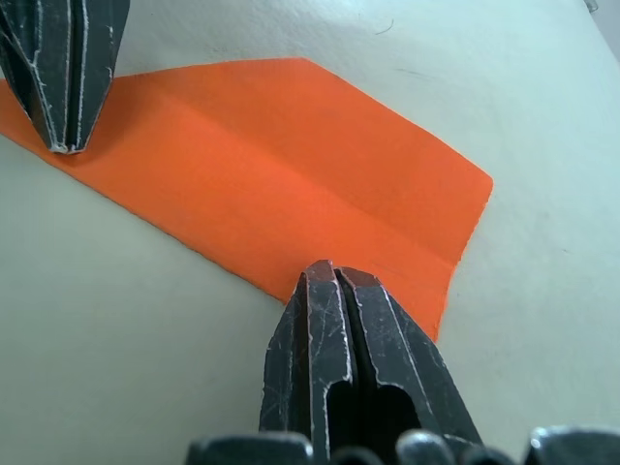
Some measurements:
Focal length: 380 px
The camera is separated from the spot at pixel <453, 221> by 131 millimetres.
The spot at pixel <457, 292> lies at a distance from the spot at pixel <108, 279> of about 100 millimetres.
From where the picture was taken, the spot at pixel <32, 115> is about 89 millimetres away.
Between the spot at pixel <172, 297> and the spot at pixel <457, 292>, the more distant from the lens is the spot at pixel <457, 292>.
